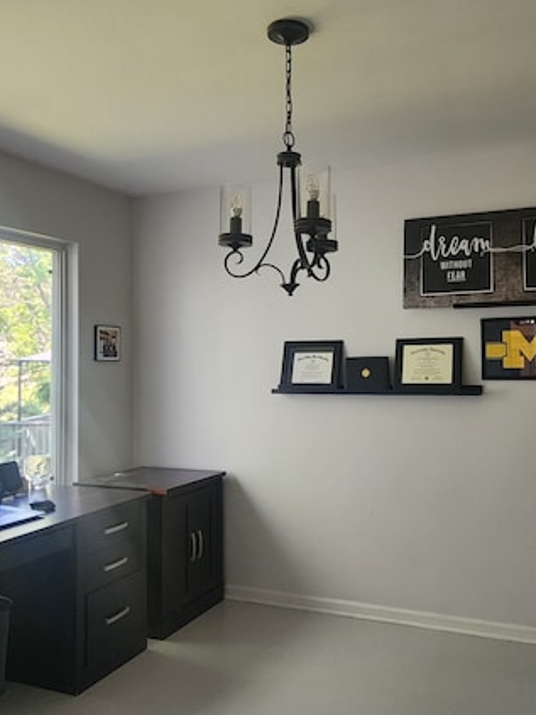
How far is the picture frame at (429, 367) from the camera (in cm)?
336.1
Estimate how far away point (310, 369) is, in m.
3.617
